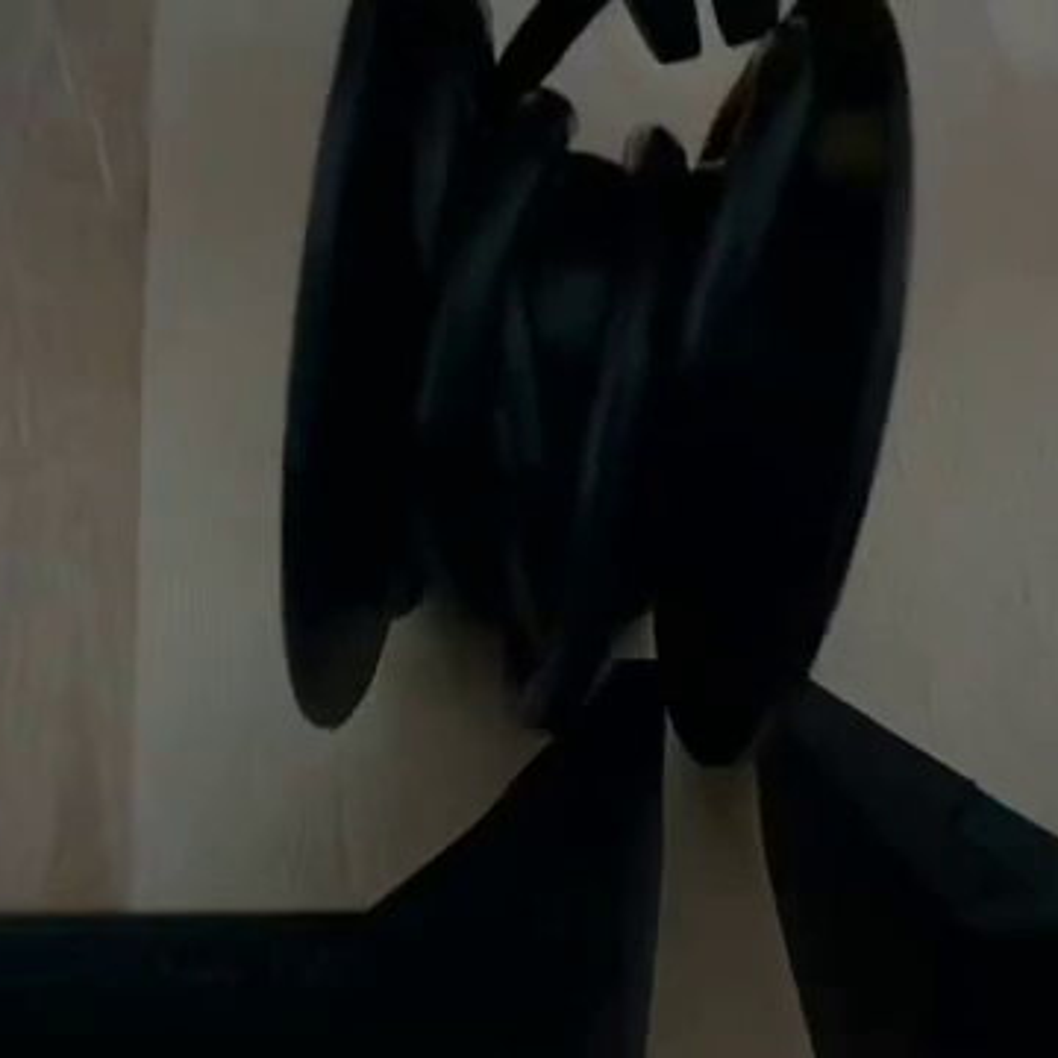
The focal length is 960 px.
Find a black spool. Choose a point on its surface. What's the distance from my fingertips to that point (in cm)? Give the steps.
Where the fingertips would meet: at (706, 703), depth ≈ 11.0 cm
Black spool: at (586, 383), depth ≈ 7.6 cm
Ahead = object depth − fingertip depth = 7.6 − 11.0 = -3.4 cm
Right of the fingertips ≈ -1.3 cm
Down from the fingertips ≈ -3.1 cm
Straight-line distance = √(ahead² + right² + down²) = √((-3.4)² + (-1.3)² + (-3.1)²) = 4.8 cm
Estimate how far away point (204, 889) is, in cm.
9.7
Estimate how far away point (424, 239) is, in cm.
7.2
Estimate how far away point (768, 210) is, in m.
0.07
